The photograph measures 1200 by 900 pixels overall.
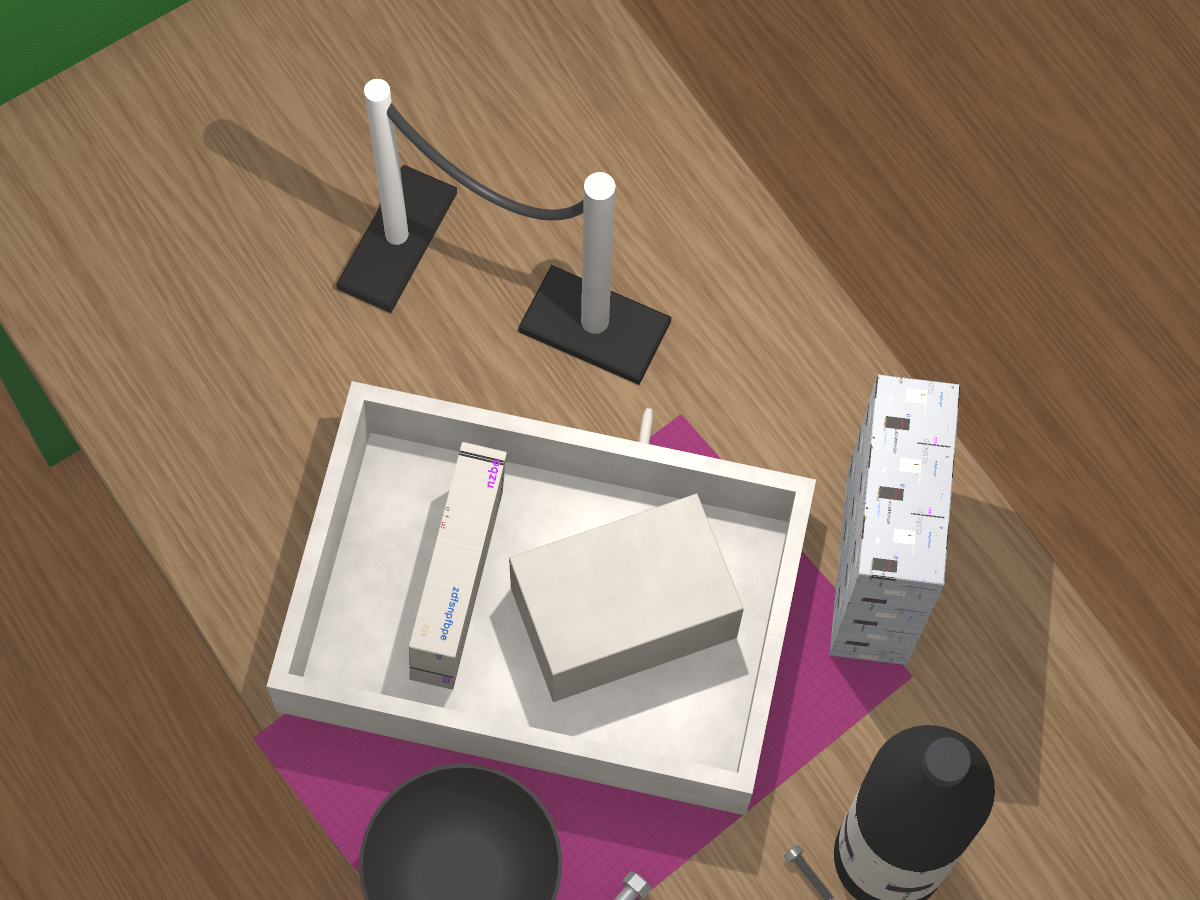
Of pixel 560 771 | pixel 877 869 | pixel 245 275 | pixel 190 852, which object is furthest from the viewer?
pixel 190 852

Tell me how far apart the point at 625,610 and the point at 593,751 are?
113 mm

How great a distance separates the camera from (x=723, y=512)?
80.29 inches

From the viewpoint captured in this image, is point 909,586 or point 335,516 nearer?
point 909,586

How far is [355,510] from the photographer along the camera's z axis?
203.5 cm

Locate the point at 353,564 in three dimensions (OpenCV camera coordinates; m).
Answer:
(-0.200, 0.093, 2.018)

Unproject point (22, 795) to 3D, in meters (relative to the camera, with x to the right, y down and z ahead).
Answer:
(-0.625, 0.374, 2.692)

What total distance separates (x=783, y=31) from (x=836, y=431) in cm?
109.7

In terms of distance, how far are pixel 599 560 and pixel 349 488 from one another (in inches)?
8.78

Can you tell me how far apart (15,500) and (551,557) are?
107.4cm

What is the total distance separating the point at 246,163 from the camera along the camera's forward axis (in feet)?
7.056

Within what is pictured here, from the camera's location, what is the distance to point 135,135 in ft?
7.082

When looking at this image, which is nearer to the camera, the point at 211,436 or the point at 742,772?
the point at 742,772

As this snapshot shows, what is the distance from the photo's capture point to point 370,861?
6.238 ft

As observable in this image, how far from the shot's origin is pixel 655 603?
192.7 cm

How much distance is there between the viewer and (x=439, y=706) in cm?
197.7

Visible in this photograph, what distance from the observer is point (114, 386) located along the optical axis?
2074mm
